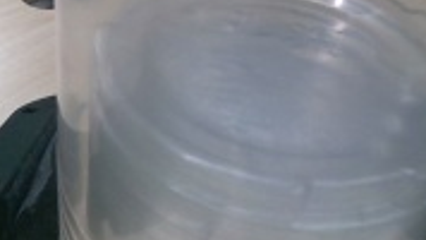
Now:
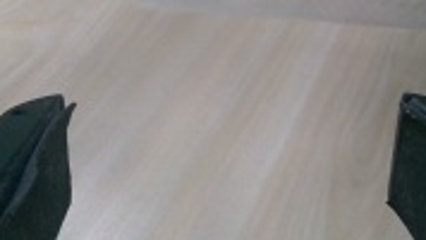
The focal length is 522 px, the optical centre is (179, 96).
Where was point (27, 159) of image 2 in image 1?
on the gripper
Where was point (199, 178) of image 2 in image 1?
out of view
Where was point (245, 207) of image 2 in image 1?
out of view
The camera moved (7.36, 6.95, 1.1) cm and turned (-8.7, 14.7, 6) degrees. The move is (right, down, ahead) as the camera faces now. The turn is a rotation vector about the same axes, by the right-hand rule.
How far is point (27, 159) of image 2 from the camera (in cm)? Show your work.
Same point in image 1: it moves with the camera, so can't triangulate
Depth ≈ 8.2 cm
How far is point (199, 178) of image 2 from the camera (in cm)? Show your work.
Same point in image 1: out of view, so can't triangulate
Depth ≈ 22.0 cm
